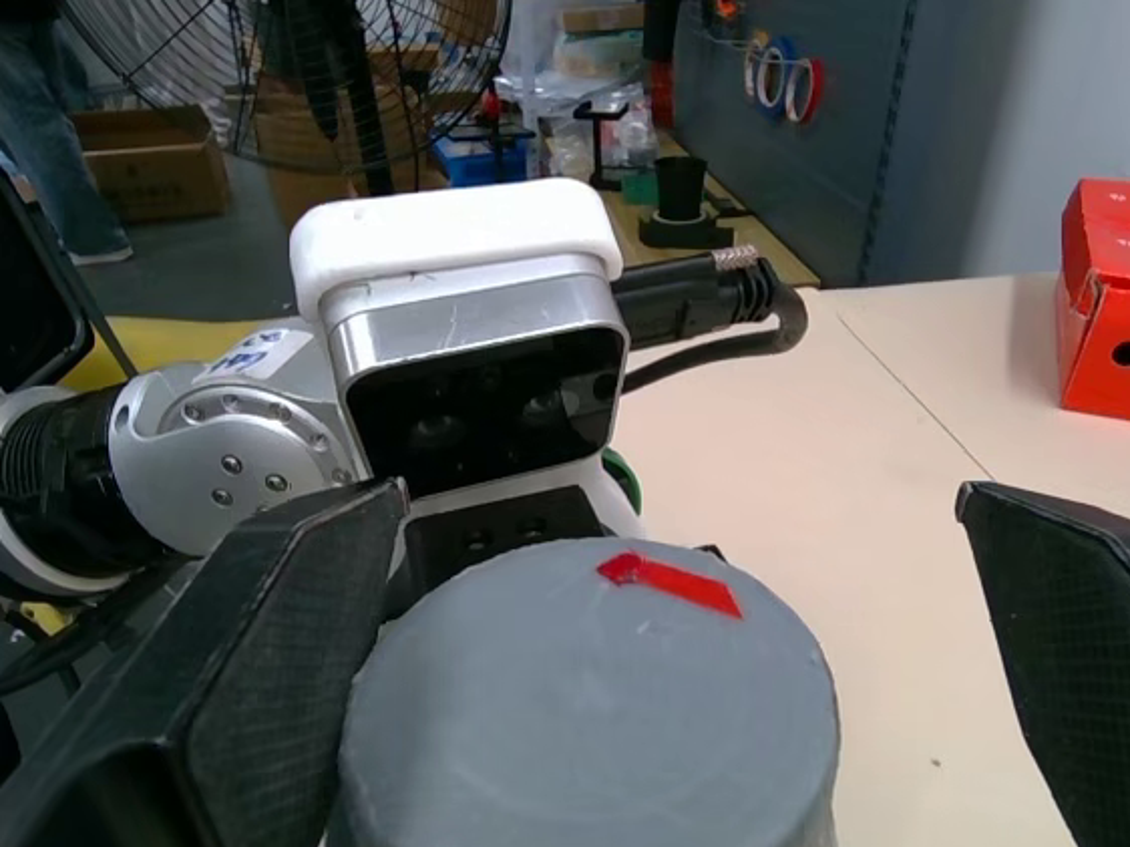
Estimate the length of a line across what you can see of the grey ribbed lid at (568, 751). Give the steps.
True size ≈ 4.6 cm
Edges: (342, 748), (837, 755)
Size in the image = √((837 − 342)² + (755 − 748)²) = 495 px
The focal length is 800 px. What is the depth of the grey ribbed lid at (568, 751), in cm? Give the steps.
Depth = focal length × true size ÷ size in the image = 800 × 4.6 ÷ 495 = 7.4 cm
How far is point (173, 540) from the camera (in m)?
0.22
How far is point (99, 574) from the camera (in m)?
0.23
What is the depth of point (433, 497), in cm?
13.9
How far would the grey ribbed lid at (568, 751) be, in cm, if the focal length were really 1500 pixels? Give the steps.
Depth = focal length × true size ÷ size in the image = 1500 × 4.6 ÷ 495 = 13.9 cm
